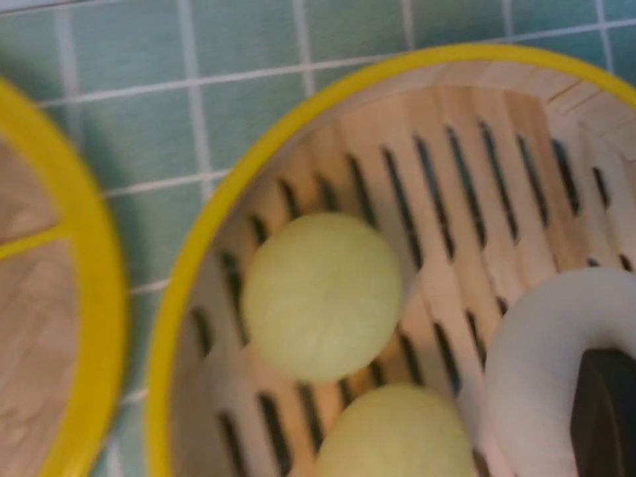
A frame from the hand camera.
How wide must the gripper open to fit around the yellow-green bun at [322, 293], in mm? I'd say 56 mm.
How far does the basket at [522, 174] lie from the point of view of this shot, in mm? Estimated at 240 mm.
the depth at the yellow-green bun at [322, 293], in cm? Around 19.1 cm.
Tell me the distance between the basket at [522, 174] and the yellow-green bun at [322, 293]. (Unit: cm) Best guess: 10.0 cm.
